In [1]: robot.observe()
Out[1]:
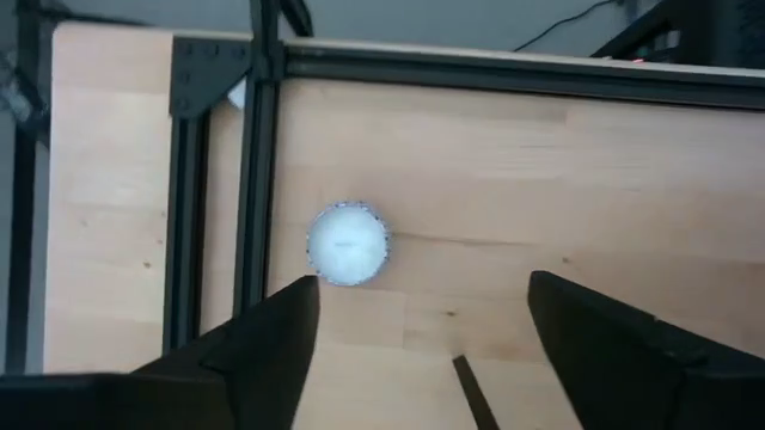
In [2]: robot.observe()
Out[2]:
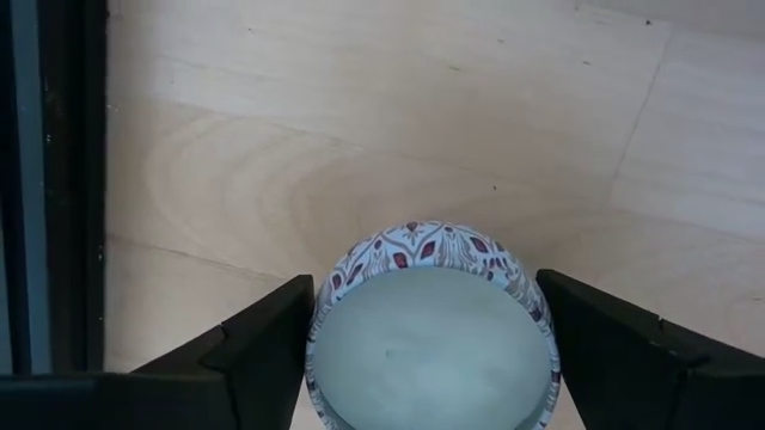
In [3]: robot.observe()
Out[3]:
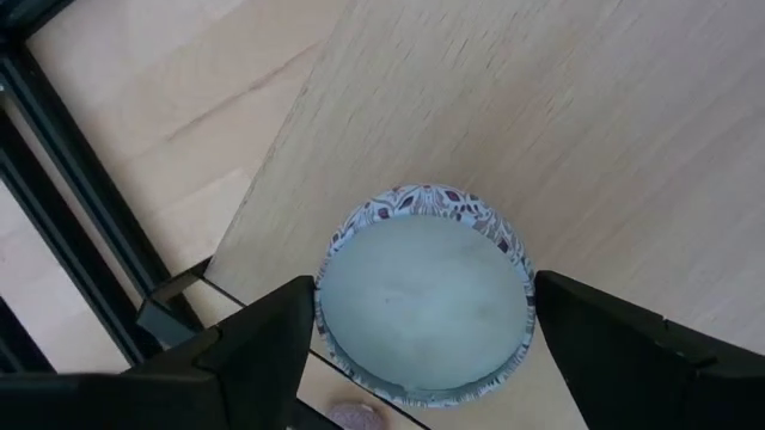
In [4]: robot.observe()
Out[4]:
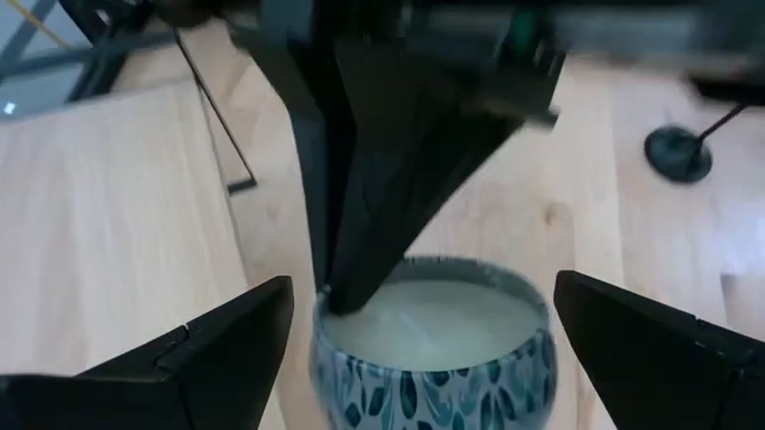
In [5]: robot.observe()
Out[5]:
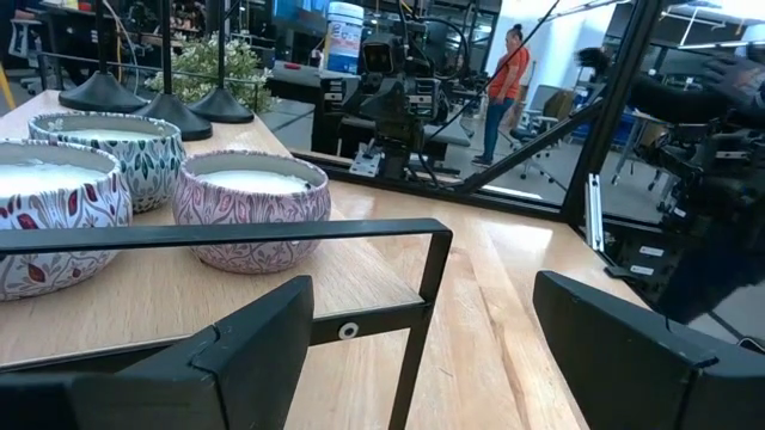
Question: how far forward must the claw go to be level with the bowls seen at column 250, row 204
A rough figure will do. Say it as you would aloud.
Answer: Three centimetres

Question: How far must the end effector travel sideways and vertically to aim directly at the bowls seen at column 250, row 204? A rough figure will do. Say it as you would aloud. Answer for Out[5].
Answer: Left by six centimetres, up by one centimetre

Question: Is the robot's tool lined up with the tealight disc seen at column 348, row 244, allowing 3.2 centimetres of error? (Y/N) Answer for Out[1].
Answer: N

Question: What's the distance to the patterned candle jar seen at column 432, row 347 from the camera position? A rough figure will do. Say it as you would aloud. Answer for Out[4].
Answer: Ten centimetres

